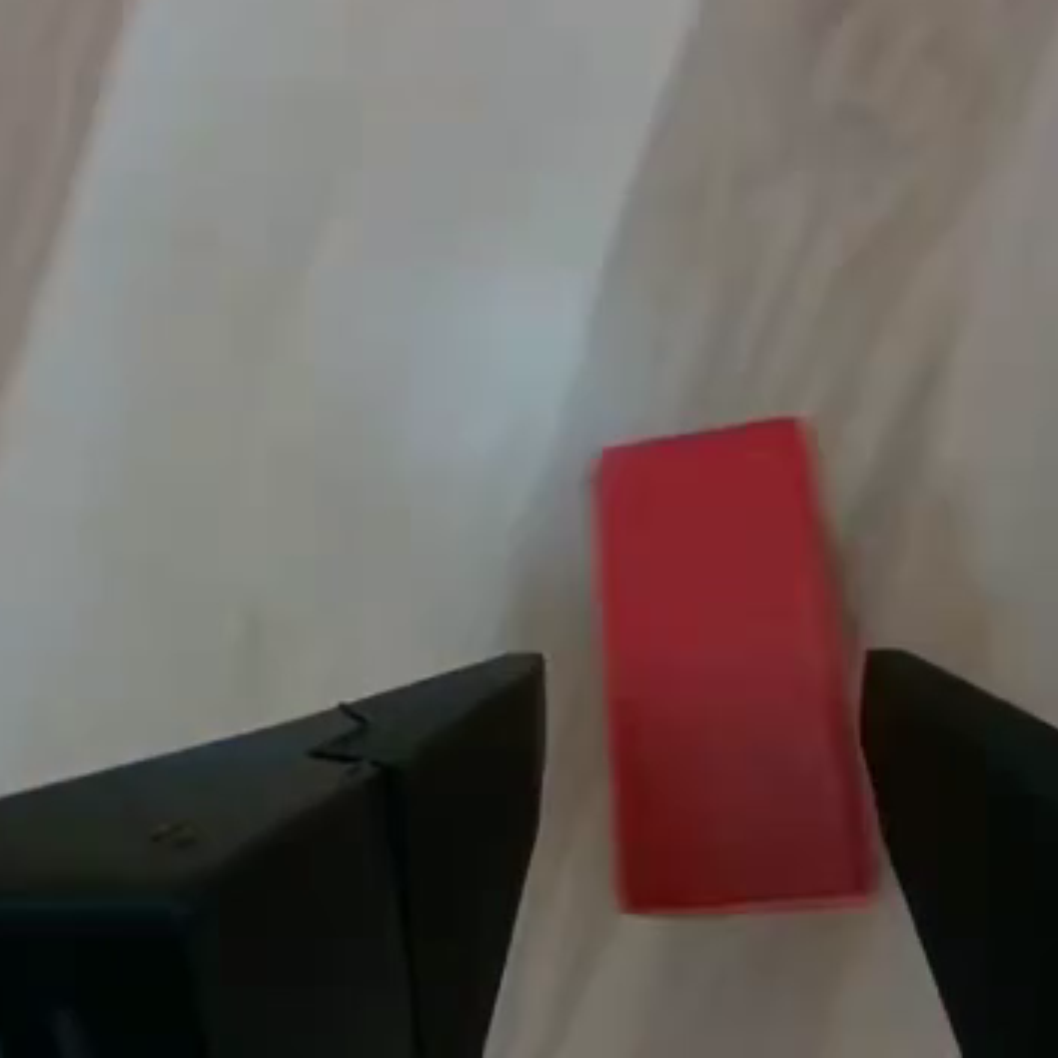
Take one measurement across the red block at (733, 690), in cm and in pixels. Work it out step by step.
True span ≈ 6.0 cm
Edge pixels: (717, 433), (747, 909)
Span in the image = √((747 − 717)² + (909 − 433)²) = 477 px
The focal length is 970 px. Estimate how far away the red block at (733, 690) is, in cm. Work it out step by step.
Distance from the camera = focal length × true span / span in the image = 970 × 6.0 / 477 = 12.2 cm
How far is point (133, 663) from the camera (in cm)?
15.8
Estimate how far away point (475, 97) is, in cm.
14.5
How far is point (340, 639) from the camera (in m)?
0.150
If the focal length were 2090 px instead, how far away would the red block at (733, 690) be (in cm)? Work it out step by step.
Distance from the camera = focal length × true span / span in the image = 2090 × 6.0 / 477 = 26.3 cm
